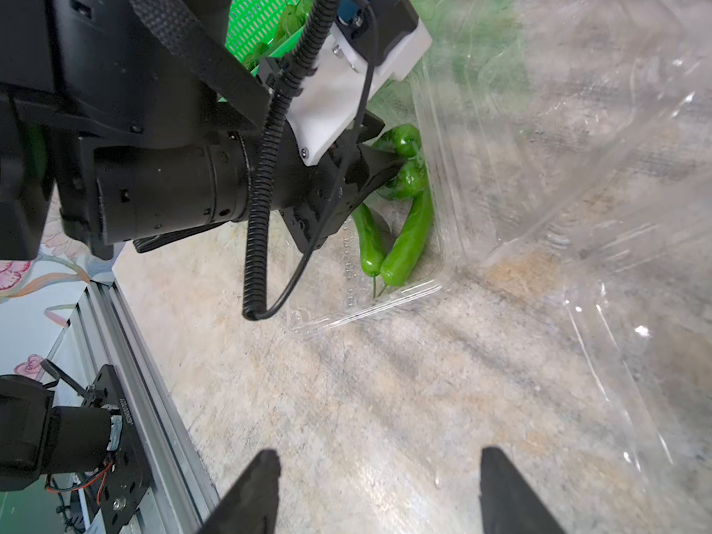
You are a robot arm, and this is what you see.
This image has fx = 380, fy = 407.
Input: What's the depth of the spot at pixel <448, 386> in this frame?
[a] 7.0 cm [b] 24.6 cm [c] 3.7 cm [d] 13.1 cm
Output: b
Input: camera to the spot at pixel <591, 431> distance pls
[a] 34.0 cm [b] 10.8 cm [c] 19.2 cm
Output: c
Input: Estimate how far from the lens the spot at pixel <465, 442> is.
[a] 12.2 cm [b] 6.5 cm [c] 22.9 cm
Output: c
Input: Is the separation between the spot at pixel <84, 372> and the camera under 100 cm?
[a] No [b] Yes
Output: b
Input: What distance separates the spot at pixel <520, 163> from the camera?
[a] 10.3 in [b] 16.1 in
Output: a
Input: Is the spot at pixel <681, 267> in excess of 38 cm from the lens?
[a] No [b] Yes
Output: a
